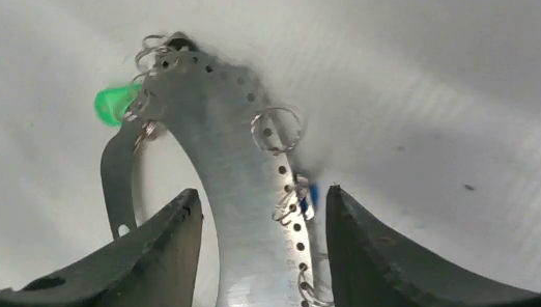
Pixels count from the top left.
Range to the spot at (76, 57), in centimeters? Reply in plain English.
The range from the camera to the spot at (76, 57) is 27.6 cm.
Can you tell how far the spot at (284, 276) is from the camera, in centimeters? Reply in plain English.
The range from the camera to the spot at (284, 276) is 22.2 cm.
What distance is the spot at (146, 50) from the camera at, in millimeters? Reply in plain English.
From the viewpoint of this photo, the spot at (146, 50) is 252 mm away.
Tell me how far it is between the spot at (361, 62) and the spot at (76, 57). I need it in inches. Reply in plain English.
The straight-line distance between the spot at (361, 62) and the spot at (76, 57) is 7.1 in.
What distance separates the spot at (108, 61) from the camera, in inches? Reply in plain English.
The depth of the spot at (108, 61) is 10.4 in.
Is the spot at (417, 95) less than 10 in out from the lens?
Yep.
